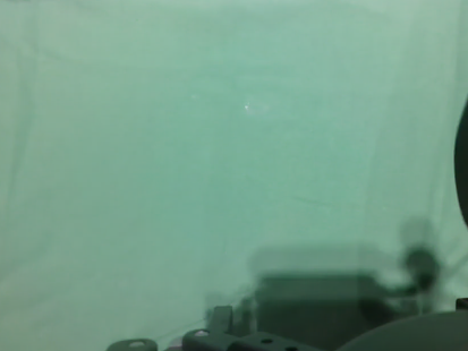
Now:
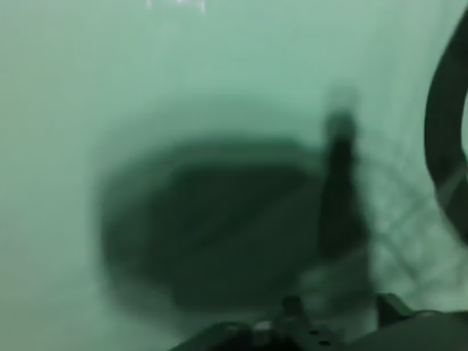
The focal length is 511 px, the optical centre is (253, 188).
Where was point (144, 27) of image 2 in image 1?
[178, 104]
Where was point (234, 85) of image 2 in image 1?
[261, 150]
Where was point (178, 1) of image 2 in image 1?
[208, 80]
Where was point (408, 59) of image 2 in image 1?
[429, 116]
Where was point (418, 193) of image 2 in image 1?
[458, 248]
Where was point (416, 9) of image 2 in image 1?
[430, 70]
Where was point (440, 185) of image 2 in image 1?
out of view
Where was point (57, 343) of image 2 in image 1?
out of view
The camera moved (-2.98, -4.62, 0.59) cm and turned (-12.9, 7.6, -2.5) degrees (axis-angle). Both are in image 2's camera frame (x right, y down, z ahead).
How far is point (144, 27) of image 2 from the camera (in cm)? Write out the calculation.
Same point in image 1: (178, 104)
Lens distortion: small
With the camera's turn undone = (178, 104) rotated by (12.9, -7.6, 2.5) degrees = (106, -31)
Disparity in y = -31 - 27 = -58 px
Pixels from centre = -31 - 188 = -219 px
Depth = (focal length * move down - pixels from centre * move ahead) / disparity = (511 * (-4.62) - (-219) * 0.59) / (-58) = (-2360.82 - (-129.21)) / (-58) = -2231.61 / (-58) = 38.5 cm
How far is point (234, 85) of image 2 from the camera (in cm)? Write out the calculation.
Same point in image 1: (261, 150)
Lens distortion: small
With the camera's turn undone = (261, 150) rotated by (12.9, -7.6, 2.5) degrees = (196, 28)
Disparity in y = 28 - 85 = -57 px
Pixels from centre = 28 - 188 = -160 px
Depth = (focal length * move down - pixels from centre * move ahead) / disparity = (511 * (-4.62) - (-160) * 0.59) / (-57) = (-2360.82 - (-94.4)) / (-57) = -2266.42 / (-57) = 39.8 cm
